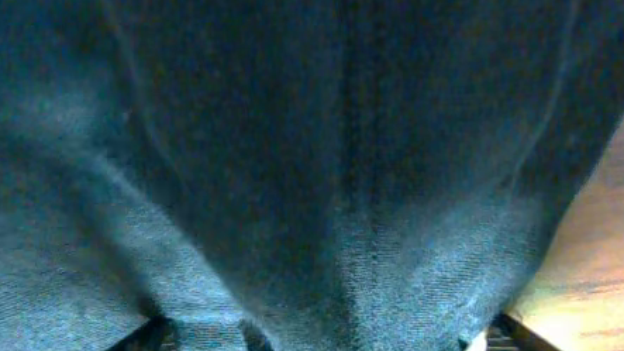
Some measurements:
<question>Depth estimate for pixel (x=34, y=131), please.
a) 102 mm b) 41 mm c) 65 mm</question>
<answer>c</answer>
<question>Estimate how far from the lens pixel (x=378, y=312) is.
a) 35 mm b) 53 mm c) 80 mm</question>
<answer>c</answer>
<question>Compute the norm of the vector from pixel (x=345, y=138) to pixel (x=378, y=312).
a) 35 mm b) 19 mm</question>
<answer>a</answer>
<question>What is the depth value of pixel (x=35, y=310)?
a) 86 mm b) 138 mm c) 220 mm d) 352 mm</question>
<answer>a</answer>
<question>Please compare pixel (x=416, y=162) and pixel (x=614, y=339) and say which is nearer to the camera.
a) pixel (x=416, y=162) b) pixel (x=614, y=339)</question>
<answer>a</answer>
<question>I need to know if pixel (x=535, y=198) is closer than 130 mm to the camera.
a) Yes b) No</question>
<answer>a</answer>
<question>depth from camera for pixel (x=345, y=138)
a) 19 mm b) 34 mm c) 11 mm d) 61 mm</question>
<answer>d</answer>
